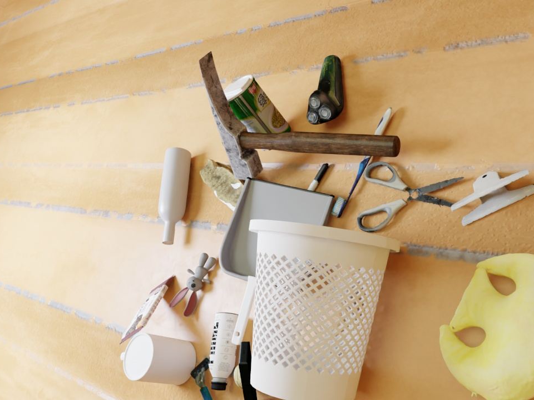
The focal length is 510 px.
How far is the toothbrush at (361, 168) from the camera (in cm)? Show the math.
Edge pixels: (392, 109), (334, 216)
Actual size parallel to the image plane ≈ 18.5 cm
Apparent size = sqrt((392 - 334)^2 + (216 - 109)^2) = 122 px
Depth = focal length * actual size / apparent size = 510 * 18.5 / 122 = 77.3 cm
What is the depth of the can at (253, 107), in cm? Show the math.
Edge pixels: (240, 77), (281, 133)
Actual size parallel to the image plane ≈ 12.0 cm
Apparent size = sqrt((281 - 240)^2 + (133 - 77)^2) = 69 px
Depth = focal length * actual size / apparent size = 510 * 12.0 / 69 = 88.7 cm
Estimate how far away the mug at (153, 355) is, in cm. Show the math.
Edge pixels: (120, 355), (196, 363)
Actual size parallel to the image plane ≈ 12.6 cm
Apparent size = sqrt((196 - 120)^2 + (363 - 355)^2) = 76 px
Depth = focal length * actual size / apparent size = 510 * 12.6 / 76 = 84.6 cm
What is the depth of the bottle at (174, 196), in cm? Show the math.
Edge pixels: (179, 147), (167, 244)
Actual size parallel to the image plane ≈ 19.3 cm
Apparent size = sqrt((179 - 167)^2 + (244 - 147)^2) = 98 px
Depth = focal length * actual size / apparent size = 510 * 19.3 / 98 = 100.4 cm
